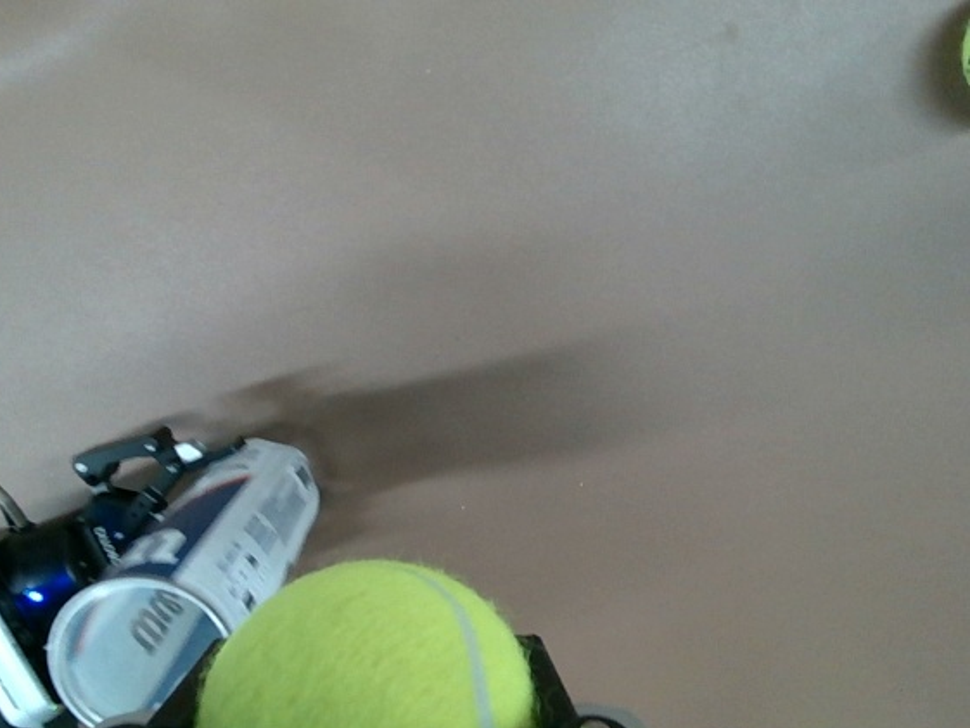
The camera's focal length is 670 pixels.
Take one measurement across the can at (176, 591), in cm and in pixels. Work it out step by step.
Real size ≈ 18.7 cm
Edge pixels: (64, 702), (307, 463)
Size in pixels = sqrt((307 - 64)^2 + (702 - 463)^2) = 341 px
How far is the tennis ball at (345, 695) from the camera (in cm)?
12.1
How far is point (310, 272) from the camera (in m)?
0.465
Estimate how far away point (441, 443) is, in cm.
48.9
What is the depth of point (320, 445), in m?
0.508
